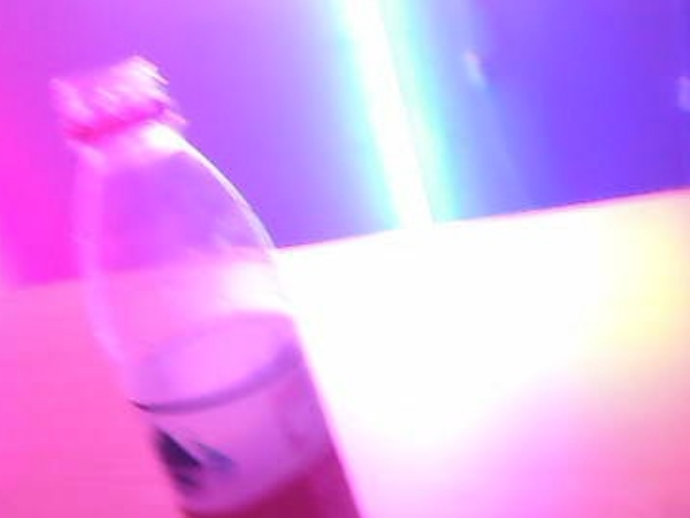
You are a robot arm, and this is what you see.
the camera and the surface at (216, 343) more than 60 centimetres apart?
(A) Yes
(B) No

B

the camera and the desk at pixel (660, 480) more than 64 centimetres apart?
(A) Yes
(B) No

B

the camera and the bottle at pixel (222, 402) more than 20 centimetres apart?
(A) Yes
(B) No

A

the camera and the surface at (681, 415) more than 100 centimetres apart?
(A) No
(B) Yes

A

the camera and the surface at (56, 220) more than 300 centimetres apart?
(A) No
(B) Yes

A

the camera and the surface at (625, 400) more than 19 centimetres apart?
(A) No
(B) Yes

B

